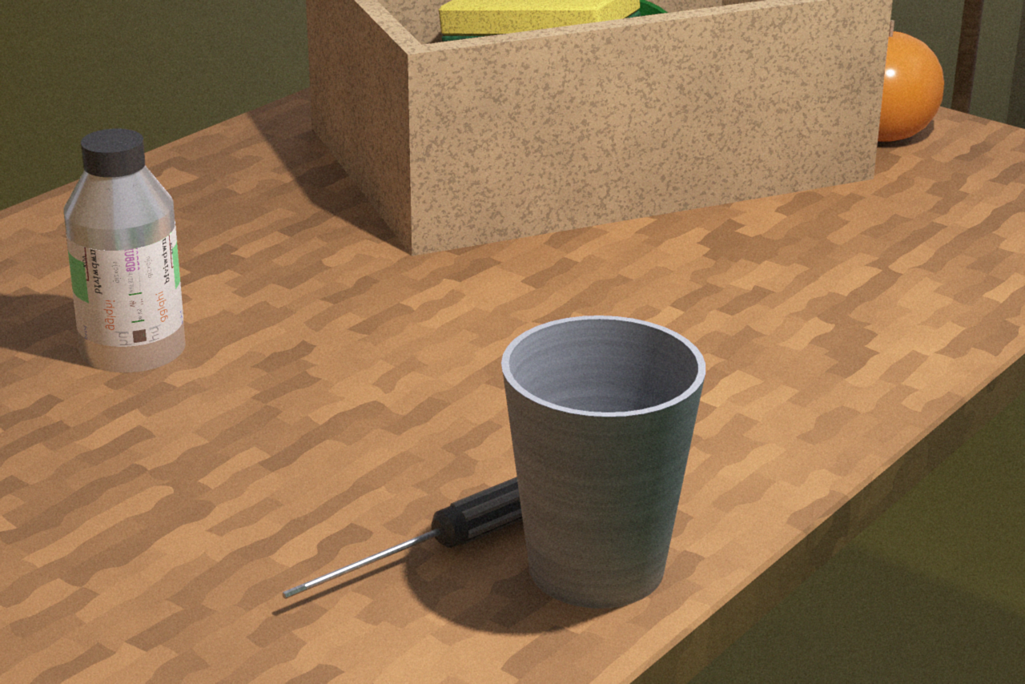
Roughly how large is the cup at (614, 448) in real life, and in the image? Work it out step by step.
Physical size ≈ 12.1 cm
Opposite edges: (596, 315), (635, 602)
Size in the image = sqrt((635 - 596)^2 + (602 - 315)^2) = 290 px
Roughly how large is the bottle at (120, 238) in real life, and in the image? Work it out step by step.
Physical size ≈ 12.2 cm
Opposite edges: (111, 128), (133, 372)
Size in the image = sqrt((133 - 111)^2 + (372 - 128)^2) = 245 px
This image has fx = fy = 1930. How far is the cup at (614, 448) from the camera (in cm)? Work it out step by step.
Depth = focal length * physical size / size in the image = 1930 * 12.1 / 290 = 80.5 cm
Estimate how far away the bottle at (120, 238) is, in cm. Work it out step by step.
Depth = focal length * physical size / size in the image = 1930 * 12.2 / 245 = 96.1 cm
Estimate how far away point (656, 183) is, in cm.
112.7
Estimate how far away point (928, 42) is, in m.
3.70
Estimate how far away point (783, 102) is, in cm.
113.5
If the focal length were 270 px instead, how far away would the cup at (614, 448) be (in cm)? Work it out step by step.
Depth = focal length * physical size / size in the image = 270 * 12.1 / 290 = 11.3 cm
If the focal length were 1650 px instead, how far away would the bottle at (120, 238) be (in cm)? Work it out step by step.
Depth = focal length * physical size / size in the image = 1650 * 12.2 / 245 = 82.2 cm
